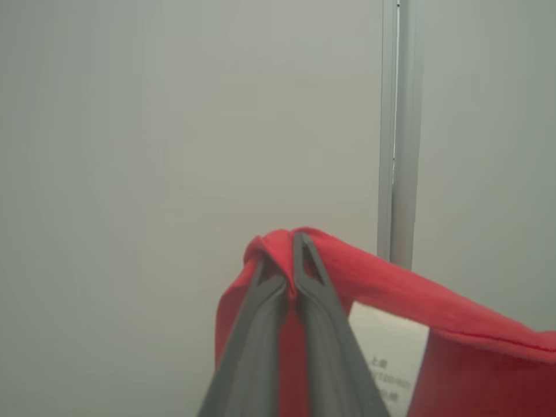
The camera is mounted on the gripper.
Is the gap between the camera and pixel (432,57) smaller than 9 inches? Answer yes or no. No
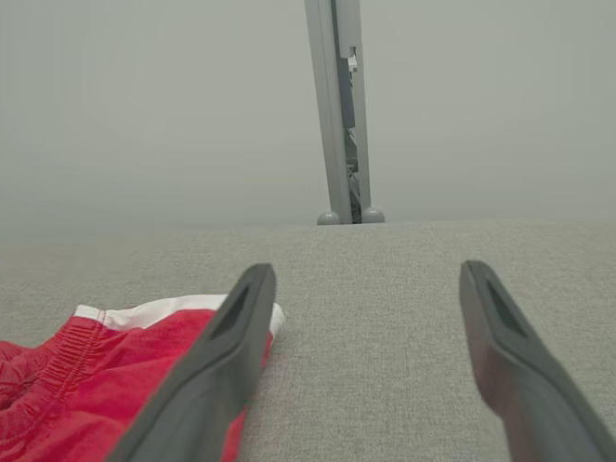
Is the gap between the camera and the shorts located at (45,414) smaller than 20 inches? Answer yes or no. Yes
